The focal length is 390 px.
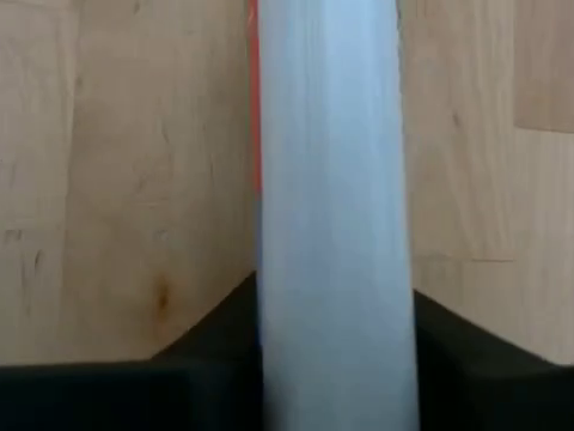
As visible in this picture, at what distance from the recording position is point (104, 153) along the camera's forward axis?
0.257 ft

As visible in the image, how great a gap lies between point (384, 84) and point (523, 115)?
69mm

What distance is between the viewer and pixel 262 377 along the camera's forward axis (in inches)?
2.50

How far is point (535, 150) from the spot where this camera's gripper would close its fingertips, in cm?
7.4

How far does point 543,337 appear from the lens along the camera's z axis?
120mm

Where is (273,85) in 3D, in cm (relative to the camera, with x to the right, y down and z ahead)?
(-0.2, -2.2, 6.6)

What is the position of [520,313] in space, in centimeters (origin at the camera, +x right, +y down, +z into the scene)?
(7.1, 3.0, 11.6)

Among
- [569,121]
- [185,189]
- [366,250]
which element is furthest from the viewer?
[569,121]

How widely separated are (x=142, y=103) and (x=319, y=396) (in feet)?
0.214

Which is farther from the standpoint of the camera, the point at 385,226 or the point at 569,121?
the point at 569,121

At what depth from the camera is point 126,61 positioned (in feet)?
0.257

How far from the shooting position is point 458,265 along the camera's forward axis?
0.353 feet

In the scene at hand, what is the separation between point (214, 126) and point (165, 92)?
1.2 centimetres

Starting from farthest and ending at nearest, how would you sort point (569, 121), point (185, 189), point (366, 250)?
1. point (569, 121)
2. point (185, 189)
3. point (366, 250)

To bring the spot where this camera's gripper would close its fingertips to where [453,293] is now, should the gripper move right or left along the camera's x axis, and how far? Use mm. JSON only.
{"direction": "right", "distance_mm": 37}

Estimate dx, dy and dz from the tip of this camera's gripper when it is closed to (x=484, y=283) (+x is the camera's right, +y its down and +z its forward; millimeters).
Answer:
(47, 0, 2)

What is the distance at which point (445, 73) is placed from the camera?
10.2 centimetres

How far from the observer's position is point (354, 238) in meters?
0.061

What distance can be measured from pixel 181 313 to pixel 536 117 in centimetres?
11.3

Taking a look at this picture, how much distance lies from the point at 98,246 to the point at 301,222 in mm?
45

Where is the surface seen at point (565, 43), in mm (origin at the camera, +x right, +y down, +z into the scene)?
(83, -51, 115)

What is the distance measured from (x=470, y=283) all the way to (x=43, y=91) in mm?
114

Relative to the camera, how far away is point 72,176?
0.077 metres

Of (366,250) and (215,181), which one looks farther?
(215,181)

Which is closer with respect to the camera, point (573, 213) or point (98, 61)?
point (98, 61)

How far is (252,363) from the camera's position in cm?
6.3
